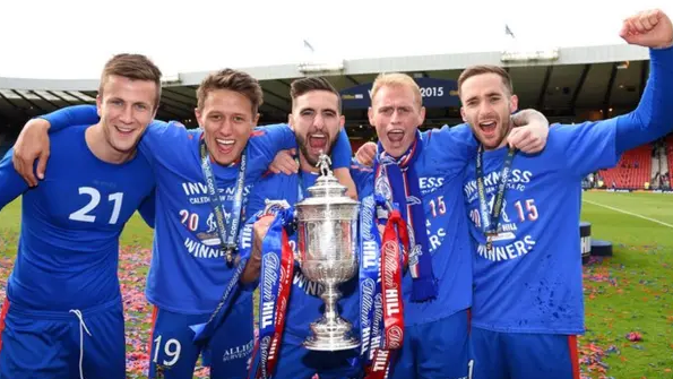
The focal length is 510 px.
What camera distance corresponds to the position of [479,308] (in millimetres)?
2638

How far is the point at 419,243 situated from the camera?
2.55 meters

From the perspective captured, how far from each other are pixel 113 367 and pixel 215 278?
2.24 ft

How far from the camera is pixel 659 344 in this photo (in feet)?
17.4

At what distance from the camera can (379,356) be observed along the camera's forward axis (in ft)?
6.86

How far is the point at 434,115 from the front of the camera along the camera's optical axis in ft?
146

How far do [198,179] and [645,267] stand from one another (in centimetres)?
937

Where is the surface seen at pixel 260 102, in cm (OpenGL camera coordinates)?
(-42, 48, -285)

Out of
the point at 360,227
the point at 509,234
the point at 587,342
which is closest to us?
the point at 360,227

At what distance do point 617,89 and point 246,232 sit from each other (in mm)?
36701

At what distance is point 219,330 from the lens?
285 centimetres

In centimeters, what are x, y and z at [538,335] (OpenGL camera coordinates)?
(100, -72, -253)

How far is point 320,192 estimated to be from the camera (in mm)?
2109

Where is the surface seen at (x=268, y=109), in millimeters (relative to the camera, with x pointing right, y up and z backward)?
(-5957, 7041, -44872)

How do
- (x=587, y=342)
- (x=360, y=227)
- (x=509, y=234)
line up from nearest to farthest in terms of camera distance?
(x=360, y=227), (x=509, y=234), (x=587, y=342)

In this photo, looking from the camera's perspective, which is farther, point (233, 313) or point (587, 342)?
point (587, 342)

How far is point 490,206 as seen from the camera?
2.68 meters

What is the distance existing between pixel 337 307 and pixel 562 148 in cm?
146

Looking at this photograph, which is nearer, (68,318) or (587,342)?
(68,318)

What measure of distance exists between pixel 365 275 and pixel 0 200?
1.89 metres

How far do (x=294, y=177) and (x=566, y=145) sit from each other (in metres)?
1.47

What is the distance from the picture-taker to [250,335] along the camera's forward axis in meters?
2.97

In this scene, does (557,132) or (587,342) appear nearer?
(557,132)
